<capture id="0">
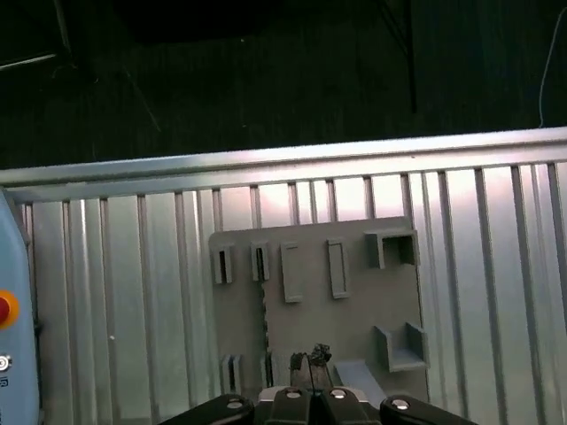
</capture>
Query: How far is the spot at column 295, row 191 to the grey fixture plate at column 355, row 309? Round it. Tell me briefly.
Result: Roughly 0.14 m in a straight line.
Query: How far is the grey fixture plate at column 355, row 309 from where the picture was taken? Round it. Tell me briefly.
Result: Estimated at 0.36 m.
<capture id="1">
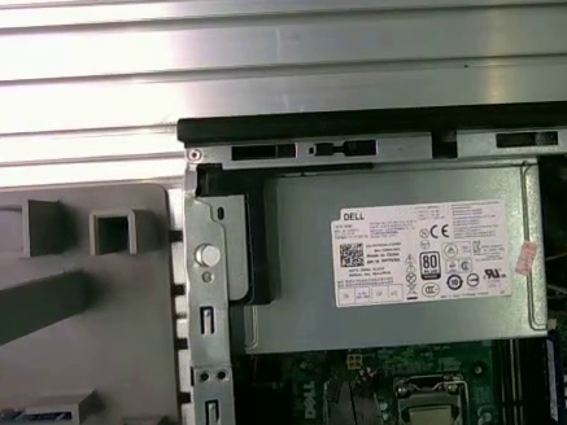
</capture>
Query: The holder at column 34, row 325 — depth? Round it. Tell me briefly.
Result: Somewhere near 0.31 m.
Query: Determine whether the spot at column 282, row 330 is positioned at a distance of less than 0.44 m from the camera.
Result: Yes
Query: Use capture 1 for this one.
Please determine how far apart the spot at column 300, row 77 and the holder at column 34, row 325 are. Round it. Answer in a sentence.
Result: I get 0.24 m.
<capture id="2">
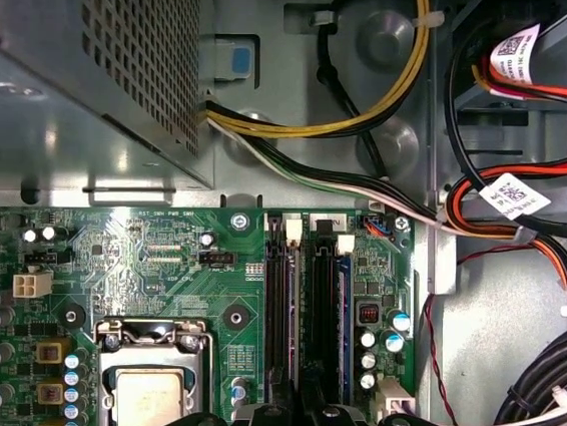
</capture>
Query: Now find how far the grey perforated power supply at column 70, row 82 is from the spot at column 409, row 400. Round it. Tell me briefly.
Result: ~0.16 m
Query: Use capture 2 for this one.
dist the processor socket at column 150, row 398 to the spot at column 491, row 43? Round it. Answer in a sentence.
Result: The distance is about 0.19 m.
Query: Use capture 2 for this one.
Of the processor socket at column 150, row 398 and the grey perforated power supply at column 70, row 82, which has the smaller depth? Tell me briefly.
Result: The grey perforated power supply, I think.
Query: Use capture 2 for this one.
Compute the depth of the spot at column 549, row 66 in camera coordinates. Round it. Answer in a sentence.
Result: That's 0.13 m.
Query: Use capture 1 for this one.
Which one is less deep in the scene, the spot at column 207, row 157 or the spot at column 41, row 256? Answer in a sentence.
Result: The nearer one is the spot at column 207, row 157.
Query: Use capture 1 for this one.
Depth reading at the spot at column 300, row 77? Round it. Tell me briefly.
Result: Looks like 0.38 m.
